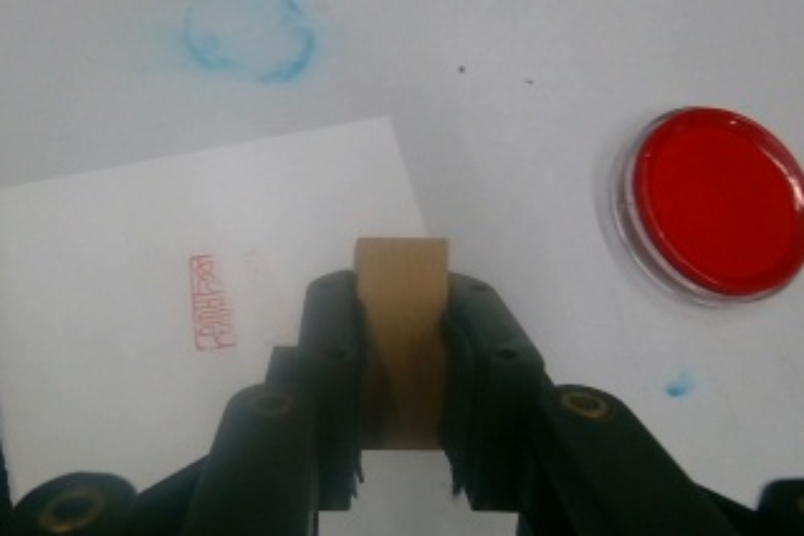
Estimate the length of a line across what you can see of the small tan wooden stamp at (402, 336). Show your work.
Actual size ≈ 3.7 cm
Edge pixels: (402, 238), (402, 448)
Size in pixels = 448 - 238 = 210 px
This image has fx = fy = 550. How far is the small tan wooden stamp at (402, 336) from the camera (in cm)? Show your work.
Distance from the camera = focal length * actual size / size in pixels = 550 * 3.7 / 210 = 9.7 cm
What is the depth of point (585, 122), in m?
0.223
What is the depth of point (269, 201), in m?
0.193
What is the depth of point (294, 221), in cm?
19.3
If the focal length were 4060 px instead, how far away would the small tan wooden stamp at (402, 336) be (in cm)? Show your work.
Distance from the camera = focal length * actual size / size in pixels = 4060 * 3.7 / 210 = 71.5 cm
